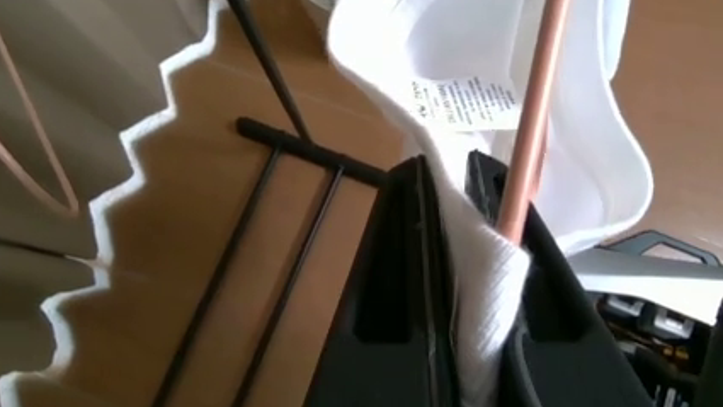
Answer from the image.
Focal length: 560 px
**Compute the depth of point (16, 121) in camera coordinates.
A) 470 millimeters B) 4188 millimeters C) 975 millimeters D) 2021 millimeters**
C) 975 millimeters

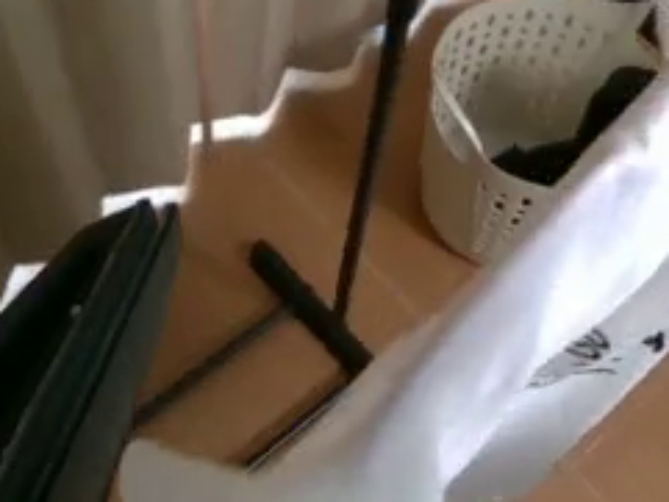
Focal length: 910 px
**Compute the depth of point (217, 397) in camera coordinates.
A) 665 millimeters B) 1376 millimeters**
B) 1376 millimeters

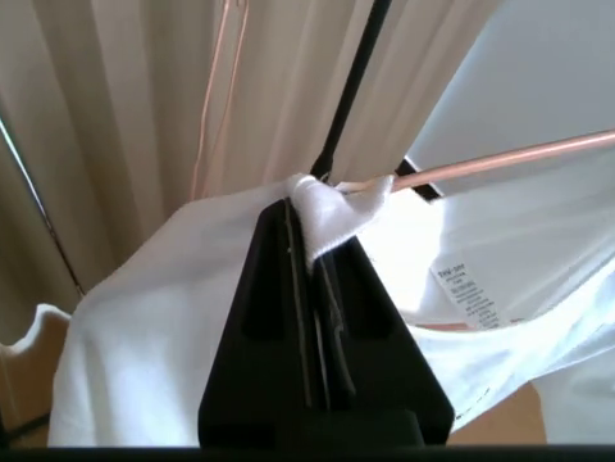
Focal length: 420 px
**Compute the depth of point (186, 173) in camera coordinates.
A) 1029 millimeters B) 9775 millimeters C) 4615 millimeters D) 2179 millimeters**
A) 1029 millimeters

